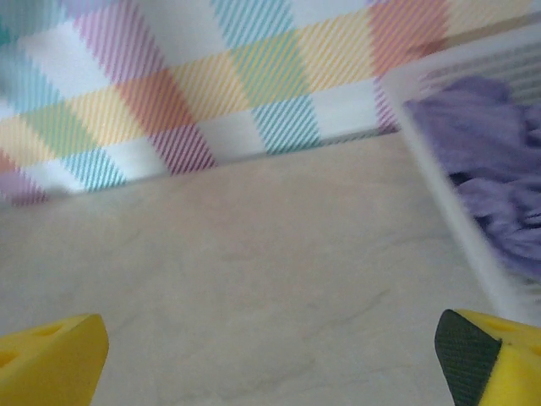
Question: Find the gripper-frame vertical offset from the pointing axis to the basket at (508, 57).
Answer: 2.3 inches up

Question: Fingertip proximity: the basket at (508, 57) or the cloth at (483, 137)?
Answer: The cloth

